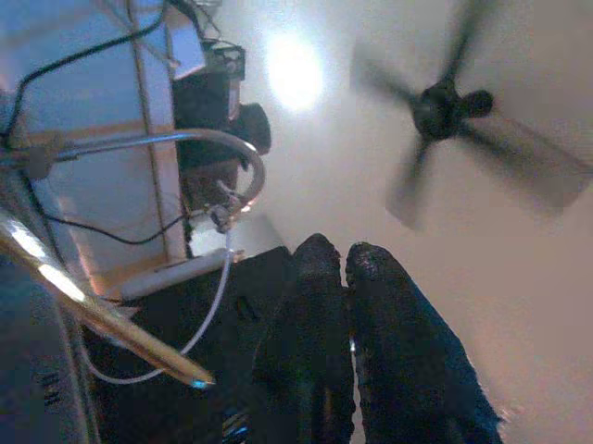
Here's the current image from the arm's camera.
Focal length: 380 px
distance from the spot at <165, 33> to the spot at <235, 96>, in millimetres? 266 mm
The spot at <165, 33> or the spot at <208, 92>: which one is nearer the camera? The spot at <165, 33>
Would you say the spot at <193, 244> or the spot at <71, 227> is farther from the camera? The spot at <193, 244>
Estimate the true distance between the spot at <193, 244> and the spot at <186, 191>. Report lengths in millimetres. 158 mm
